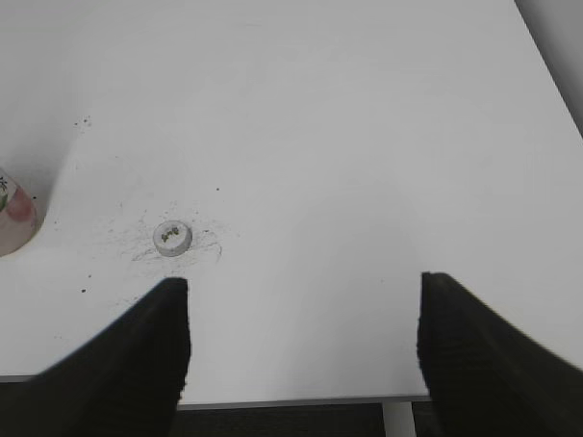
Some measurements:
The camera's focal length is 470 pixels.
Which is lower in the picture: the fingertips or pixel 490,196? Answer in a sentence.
In the picture, the fingertips appear lower than pixel 490,196.
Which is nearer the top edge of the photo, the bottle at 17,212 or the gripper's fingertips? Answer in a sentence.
The bottle at 17,212 is closer to the top edge than the gripper's fingertips.
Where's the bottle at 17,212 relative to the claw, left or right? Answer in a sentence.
Measured against the claw, the bottle at 17,212 lies left.
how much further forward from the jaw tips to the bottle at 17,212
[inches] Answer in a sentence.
Looking down the gripper's axis, the fingertips are behind the bottle at 17,212 by 9.9 inches.
